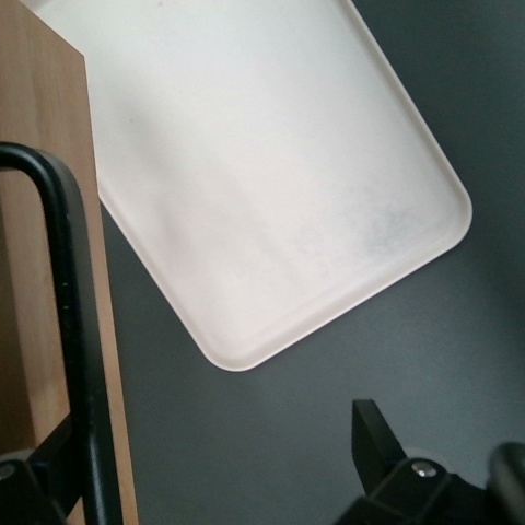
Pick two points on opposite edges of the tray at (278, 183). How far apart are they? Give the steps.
Physical span ≈ 26.9 cm
Edge pixels: (108, 209), (377, 46)
Apparent span = √((377 − 108)² + (209 − 46)²) = 315 px
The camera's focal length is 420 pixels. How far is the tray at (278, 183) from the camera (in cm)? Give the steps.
Depth = focal length × physical span / apparent span = 420 × 26.9 / 315 = 35.9 cm
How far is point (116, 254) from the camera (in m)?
0.388
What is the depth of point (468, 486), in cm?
9.8
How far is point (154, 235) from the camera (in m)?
0.382
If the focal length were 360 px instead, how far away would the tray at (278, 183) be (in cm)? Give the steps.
Depth = focal length × physical span / apparent span = 360 × 26.9 / 315 = 30.7 cm
